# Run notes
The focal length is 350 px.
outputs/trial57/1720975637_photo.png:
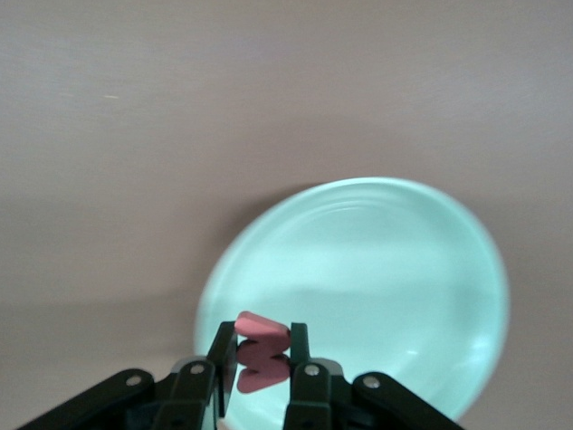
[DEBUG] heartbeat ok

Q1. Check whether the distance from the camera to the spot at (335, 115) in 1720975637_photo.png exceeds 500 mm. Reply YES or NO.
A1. NO

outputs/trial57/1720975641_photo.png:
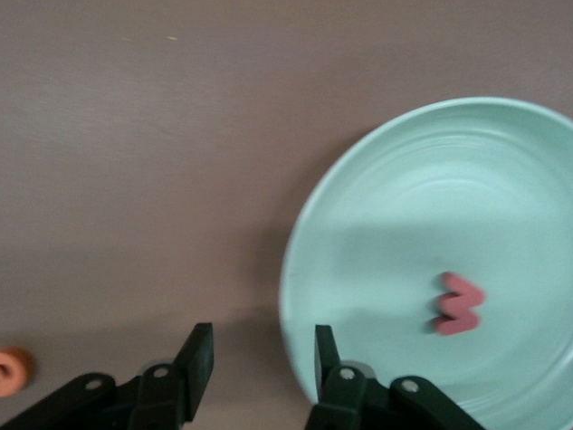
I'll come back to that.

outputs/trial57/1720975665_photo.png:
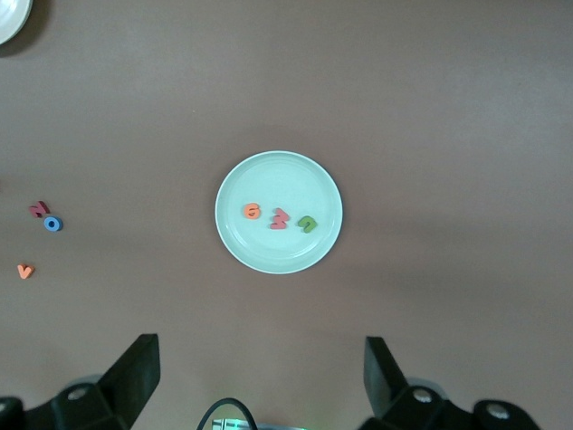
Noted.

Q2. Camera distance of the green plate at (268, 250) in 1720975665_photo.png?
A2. Its depth is about 585 mm.

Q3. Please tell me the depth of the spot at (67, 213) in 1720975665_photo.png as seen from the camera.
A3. Depth: 581 mm.

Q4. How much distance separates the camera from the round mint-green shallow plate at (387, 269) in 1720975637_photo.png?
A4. It's about 237 mm away.

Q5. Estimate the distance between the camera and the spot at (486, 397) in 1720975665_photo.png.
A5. 649 mm, roughly.

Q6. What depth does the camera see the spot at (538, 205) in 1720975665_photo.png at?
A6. Estimated at 559 mm.

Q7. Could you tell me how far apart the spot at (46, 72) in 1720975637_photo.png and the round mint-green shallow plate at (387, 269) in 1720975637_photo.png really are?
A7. About 235 mm apart.

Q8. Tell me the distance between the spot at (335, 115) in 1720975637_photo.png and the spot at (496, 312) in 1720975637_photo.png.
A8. Around 170 mm.

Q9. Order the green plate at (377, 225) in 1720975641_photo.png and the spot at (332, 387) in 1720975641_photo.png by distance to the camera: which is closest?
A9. I'd say the spot at (332, 387) in 1720975641_photo.png.

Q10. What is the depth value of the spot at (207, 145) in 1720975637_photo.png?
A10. Roughly 210 mm.

